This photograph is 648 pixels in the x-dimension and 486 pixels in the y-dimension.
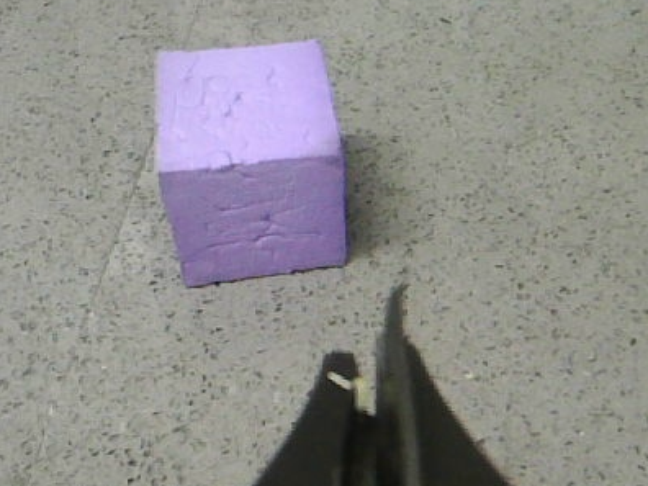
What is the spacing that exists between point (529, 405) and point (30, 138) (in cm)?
23.0

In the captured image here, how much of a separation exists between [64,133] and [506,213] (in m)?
0.188

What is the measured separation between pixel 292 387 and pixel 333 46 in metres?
0.180

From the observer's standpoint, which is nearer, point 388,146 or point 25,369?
point 25,369

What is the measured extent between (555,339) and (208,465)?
4.74 inches

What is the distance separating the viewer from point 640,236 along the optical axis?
0.300 metres

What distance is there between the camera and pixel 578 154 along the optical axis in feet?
1.077

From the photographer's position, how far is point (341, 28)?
1.271 ft

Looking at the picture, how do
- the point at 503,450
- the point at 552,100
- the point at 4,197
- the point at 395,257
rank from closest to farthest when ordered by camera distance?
the point at 503,450 < the point at 395,257 < the point at 4,197 < the point at 552,100

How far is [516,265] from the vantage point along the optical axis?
11.56 inches

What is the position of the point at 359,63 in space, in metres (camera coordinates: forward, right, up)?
(0.371, 0.016, 0.084)

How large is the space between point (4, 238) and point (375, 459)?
0.249 meters

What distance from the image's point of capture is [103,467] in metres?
0.254

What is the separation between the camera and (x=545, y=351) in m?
0.271

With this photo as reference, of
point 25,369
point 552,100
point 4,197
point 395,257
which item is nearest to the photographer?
point 25,369

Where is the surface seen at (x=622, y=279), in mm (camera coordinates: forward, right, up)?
(288, 107, -13)

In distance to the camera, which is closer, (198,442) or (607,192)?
(198,442)

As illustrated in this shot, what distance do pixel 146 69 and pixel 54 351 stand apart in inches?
5.86

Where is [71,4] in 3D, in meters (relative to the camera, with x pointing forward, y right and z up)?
(0.408, -0.127, 0.121)

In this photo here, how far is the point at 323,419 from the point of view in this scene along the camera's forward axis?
3.67 inches

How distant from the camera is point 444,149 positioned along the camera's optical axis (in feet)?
1.091

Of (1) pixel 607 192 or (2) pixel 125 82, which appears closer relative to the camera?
(1) pixel 607 192

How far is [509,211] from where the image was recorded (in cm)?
31.0
